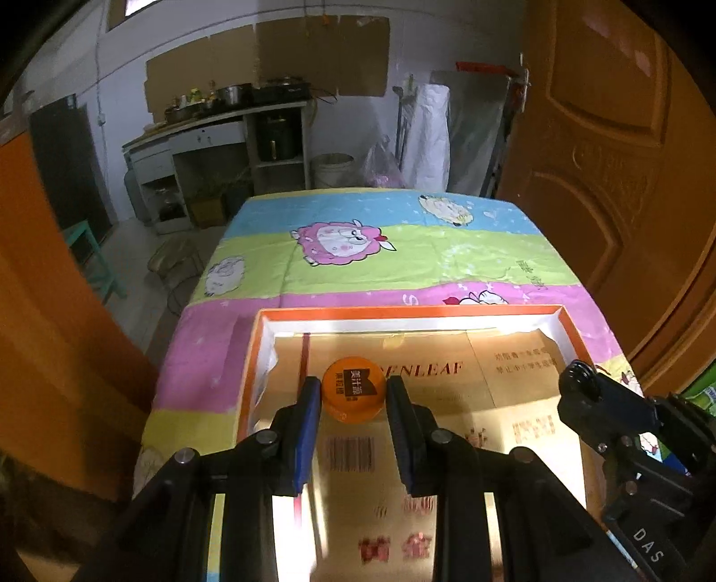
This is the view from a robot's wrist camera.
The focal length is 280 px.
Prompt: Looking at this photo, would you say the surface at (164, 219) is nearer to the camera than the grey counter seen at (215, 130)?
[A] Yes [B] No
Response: [B] No

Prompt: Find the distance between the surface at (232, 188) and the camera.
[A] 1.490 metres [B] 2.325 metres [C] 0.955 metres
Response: [A] 1.490 metres

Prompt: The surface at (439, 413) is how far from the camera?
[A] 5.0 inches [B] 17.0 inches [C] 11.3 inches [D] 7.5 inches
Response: [D] 7.5 inches

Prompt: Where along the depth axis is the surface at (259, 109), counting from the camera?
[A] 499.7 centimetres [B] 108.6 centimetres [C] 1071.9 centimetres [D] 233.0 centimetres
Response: [B] 108.6 centimetres

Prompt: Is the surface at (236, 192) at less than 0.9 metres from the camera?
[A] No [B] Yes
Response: [A] No

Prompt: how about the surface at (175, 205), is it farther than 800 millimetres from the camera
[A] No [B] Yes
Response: [B] Yes

